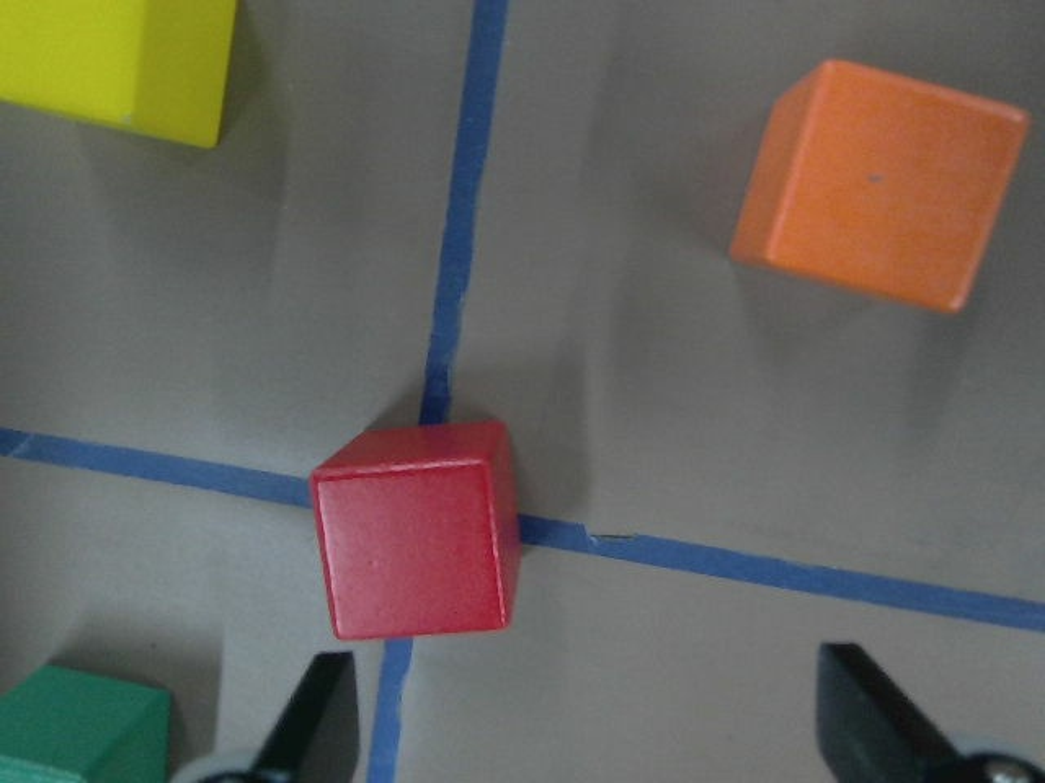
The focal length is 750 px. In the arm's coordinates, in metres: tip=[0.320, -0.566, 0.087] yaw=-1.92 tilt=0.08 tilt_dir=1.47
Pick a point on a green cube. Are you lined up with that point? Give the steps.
Green cube: pixel (77, 726)
Where the gripper would land: (584, 538)
Gap right in the image ≈ -0.164 m
Gap up in the image ≈ -0.055 m
Image right, in the arm's axes = (cos(yaw), sin(yaw)) = (cos(-1.92), sin(-1.92)) = (-0.342, -0.940)
Image up, in the arm's axes = (-sin(yaw), cos(yaw)) = (0.940, -0.342)
Move = gap right · image right + gap up · image up = -0.164 · (-0.342, -0.940) + (-0.055) · (0.940, -0.342) = (0.004, 0.173) m
New position = tip + move = (0.320, -0.566) + (0.004, 0.173) = (0.324, -0.393) m
Length of the move = √(0.004² + 0.173²) = 0.173 m
Lined up (within 0.02 m)? 0.173 ≥ 0.02, so no
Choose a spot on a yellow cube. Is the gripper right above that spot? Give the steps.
Yellow cube: pixel (139, 66)
Where the gripper would land: (584, 538)
Gap right in the image ≈ -0.108 m
Gap up in the image ≈ 0.138 m
Image right, in the arm's axes = (cos(yaw), sin(yaw)) = (cos(-1.92), sin(-1.92)) = (-0.342, -0.940)
Image up, in the arm's axes = (-sin(yaw), cos(yaw)) = (0.940, -0.342)
Move = gap right · image right + gap up · image up = -0.108 · (-0.342, -0.940) + 0.138 · (0.940, -0.342) = (0.167, 0.054) m
New position = tip + move = (0.320, -0.566) + (0.167, 0.054) = (0.487, -0.512) m
Length of the move = √(0.167² + 0.054²) = 0.176 m
Lined up (within 0.02 m)? 0.176 ≥ 0.02, so no
